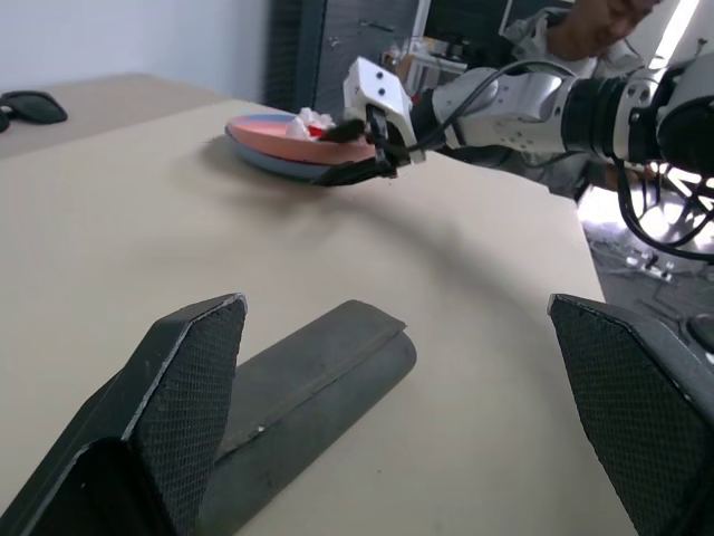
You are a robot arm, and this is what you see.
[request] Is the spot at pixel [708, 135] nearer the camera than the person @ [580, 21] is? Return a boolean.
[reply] true
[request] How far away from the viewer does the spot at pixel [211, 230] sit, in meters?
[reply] 0.390m
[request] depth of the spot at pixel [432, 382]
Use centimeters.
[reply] 27.9cm
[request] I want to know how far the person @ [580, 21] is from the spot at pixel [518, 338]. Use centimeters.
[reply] 93.3cm
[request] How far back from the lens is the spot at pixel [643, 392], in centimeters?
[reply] 6.8cm
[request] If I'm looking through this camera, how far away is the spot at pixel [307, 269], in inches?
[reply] 14.4in
